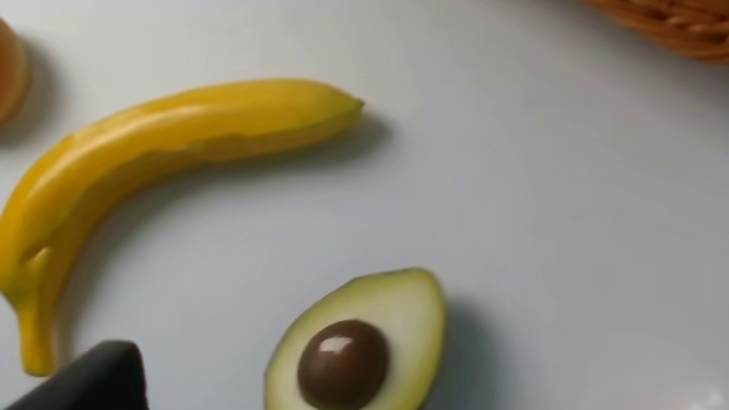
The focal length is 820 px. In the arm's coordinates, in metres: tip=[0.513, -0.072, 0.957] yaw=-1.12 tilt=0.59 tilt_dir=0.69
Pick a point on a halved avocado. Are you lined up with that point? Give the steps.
Halved avocado: at (358, 366)
Spot straight below the gripper: (529, 327)
Error right in the image ≈ -0.065 m
Error up in the image ≈ -0.014 m
Image right, in the arm's axes = (cos(yaw), sin(yaw)) = (cos(-1.12), sin(-1.12)) = (0.436, -0.900)
Image up, in the arm's axes = (-sin(yaw), cos(yaw)) = (0.900, 0.436)
Move = error right × image right + error up × image up = -0.065 × (0.436, -0.900) + (-0.014) × (0.900, 0.436) = (-0.041, 0.052) m
New position = tip + move = (0.513, -0.072) + (-0.041, 0.052) = (0.472, -0.020) m
Length of the move = √((-0.041)² + 0.052²) = 0.066 m
Lined up (within 0.02 m)? 0.066 ≥ 0.02, so no
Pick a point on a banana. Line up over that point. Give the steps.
Banana: at (165, 148)
Spot straight below the gripper: (529, 327)
Error right in the image ≈ -0.153 m
Error up in the image ≈ 0.076 m
Image right, in the arm's axes = (cos(yaw), sin(yaw)) = (cos(-1.12), sin(-1.12)) = (0.436, -0.900)
Image up, in the arm's axes = (-sin(yaw), cos(yaw)) = (0.900, 0.436)
Move = error right × image right + error up × image up = -0.153 × (0.436, -0.900) + 0.076 × (0.900, 0.436) = (0.002, 0.171) m
New position = tip + move = (0.513, -0.072) + (0.002, 0.171) = (0.515, 0.099) m
Length of the move = √(0.002² + 0.171²) = 0.171 m
Lined up before the move (within 0.02 m)? 0.171 ≥ 0.02, so no
